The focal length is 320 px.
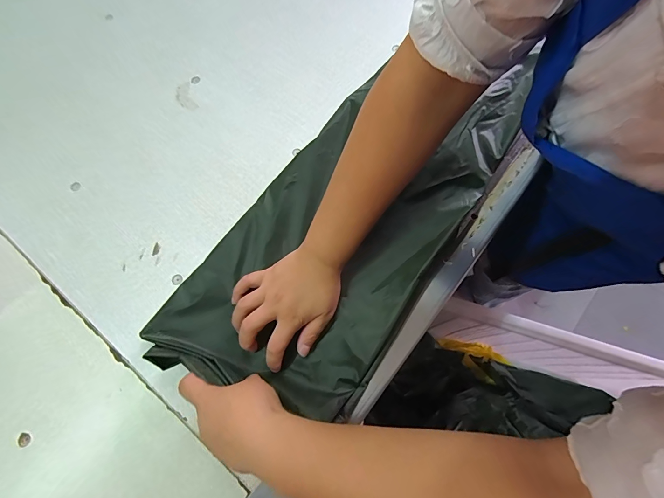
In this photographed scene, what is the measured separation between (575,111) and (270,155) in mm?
360

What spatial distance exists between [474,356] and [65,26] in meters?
1.379

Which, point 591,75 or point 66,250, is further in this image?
point 66,250

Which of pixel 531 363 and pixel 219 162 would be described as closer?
pixel 219 162

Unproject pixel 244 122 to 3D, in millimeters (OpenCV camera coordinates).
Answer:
(-135, -194, 489)

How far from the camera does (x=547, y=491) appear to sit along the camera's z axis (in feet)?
0.605

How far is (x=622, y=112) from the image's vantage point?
0.628 feet

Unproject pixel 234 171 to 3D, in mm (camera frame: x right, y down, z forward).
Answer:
(-141, -111, 459)

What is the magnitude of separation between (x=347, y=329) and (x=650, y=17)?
1.120ft

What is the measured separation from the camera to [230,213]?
441mm

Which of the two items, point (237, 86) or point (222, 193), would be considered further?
point (237, 86)

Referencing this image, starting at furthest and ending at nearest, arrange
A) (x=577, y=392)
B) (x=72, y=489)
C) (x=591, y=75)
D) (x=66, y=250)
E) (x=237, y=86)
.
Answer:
(x=577, y=392)
(x=237, y=86)
(x=66, y=250)
(x=72, y=489)
(x=591, y=75)

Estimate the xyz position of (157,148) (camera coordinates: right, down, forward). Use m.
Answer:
(-0.259, -0.149, 0.472)

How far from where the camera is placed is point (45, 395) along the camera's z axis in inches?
15.03

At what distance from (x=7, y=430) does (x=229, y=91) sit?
52.6 centimetres

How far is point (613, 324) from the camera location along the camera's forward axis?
120.2cm

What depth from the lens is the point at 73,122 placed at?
19.11 inches

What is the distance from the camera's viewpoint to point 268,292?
36.8 centimetres

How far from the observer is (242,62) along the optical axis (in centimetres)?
52.1

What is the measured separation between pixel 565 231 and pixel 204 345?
0.582 m

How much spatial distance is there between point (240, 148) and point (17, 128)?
34.1cm

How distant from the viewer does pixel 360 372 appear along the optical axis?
37.4cm

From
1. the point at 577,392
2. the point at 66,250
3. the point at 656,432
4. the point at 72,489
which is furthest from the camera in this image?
the point at 577,392
